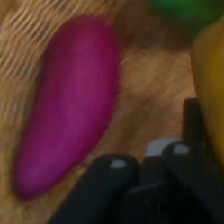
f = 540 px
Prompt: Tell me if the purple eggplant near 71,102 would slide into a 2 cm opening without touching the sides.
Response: no

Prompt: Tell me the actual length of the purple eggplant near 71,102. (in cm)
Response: about 10 cm

